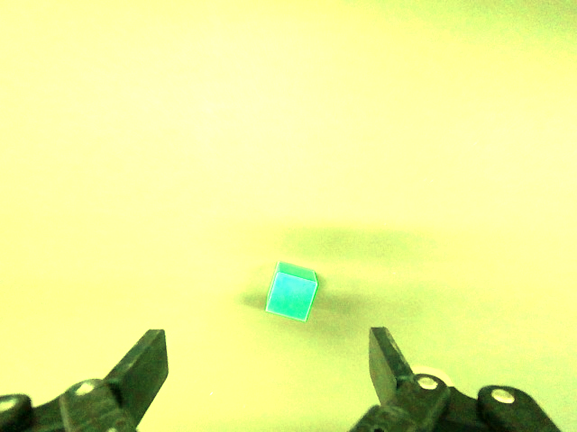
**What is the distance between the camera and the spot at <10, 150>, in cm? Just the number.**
29.0

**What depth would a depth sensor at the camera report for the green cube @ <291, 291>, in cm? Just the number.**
28.1

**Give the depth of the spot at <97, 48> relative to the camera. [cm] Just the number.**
27.9

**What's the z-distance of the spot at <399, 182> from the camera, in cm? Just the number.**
30.3

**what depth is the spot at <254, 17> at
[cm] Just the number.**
27.8

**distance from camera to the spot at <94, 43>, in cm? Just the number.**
27.8

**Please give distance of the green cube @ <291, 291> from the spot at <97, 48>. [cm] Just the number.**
25.0

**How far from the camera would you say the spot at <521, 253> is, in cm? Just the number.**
31.5

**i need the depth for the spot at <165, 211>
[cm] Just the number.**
30.2

